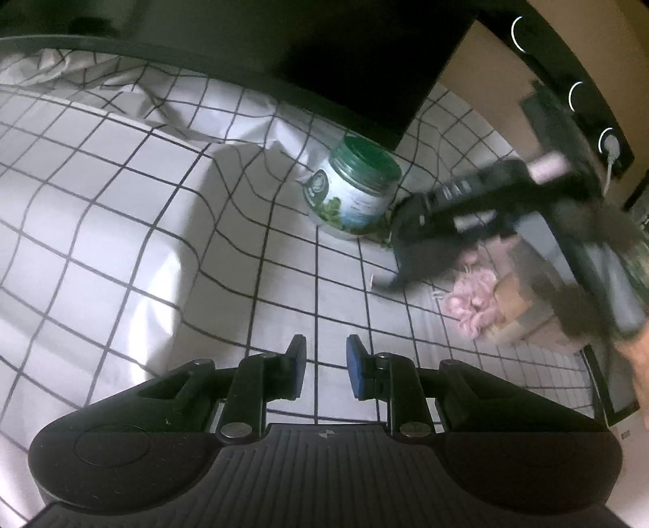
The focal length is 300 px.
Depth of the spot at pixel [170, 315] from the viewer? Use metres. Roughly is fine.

0.15 metres.

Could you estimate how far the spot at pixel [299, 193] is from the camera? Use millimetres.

310 millimetres.

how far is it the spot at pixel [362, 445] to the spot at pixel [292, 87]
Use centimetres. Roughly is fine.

27 centimetres.

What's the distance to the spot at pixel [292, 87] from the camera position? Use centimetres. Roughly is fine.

24 centimetres.

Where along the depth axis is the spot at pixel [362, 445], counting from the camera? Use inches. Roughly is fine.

2 inches.

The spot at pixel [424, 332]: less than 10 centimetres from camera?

No.

